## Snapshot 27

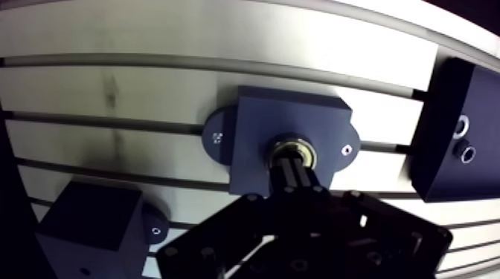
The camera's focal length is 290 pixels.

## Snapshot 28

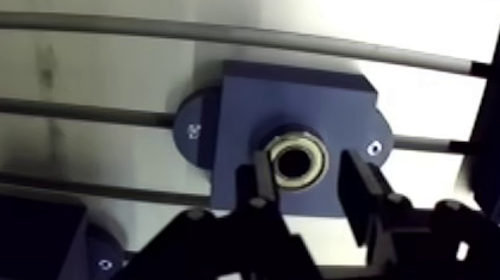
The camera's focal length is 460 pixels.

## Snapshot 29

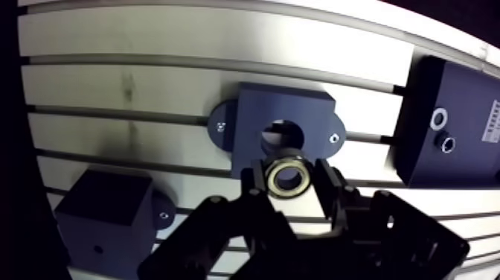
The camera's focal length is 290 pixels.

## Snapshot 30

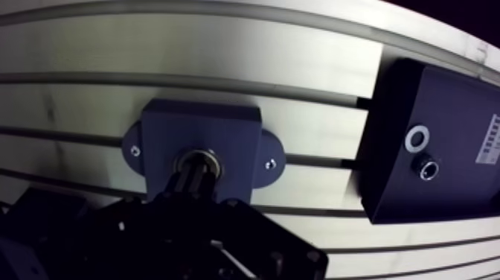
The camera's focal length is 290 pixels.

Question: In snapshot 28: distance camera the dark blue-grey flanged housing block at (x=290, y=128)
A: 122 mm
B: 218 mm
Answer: B: 218 mm

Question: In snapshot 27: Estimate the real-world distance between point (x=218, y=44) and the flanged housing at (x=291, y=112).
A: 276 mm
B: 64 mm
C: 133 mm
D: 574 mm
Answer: B: 64 mm

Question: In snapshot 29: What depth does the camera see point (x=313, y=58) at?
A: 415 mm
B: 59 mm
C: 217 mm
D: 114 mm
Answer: C: 217 mm

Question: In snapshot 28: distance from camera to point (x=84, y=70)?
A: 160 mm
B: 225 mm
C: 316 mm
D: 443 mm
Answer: B: 225 mm

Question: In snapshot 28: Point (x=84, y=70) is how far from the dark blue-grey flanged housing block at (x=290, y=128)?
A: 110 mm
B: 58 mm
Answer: A: 110 mm

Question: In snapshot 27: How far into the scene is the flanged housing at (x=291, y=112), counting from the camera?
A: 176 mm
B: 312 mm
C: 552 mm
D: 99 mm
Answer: A: 176 mm

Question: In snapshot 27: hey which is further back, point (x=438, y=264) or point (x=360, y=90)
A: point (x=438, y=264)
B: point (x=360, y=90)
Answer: B: point (x=360, y=90)

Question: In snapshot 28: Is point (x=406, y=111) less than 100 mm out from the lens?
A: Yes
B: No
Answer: B: No

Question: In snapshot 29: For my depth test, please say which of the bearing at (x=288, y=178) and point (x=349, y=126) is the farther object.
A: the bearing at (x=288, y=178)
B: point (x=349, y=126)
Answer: B: point (x=349, y=126)

